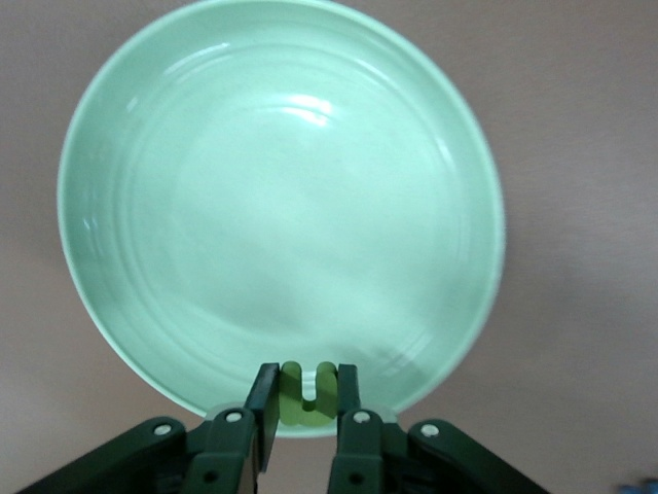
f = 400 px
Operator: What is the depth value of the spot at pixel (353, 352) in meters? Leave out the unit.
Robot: 0.206
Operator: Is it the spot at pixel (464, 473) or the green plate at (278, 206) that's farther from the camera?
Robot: green plate at (278, 206)
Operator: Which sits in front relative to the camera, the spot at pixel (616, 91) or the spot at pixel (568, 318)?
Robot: spot at pixel (616, 91)
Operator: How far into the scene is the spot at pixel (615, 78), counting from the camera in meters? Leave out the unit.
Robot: 0.165
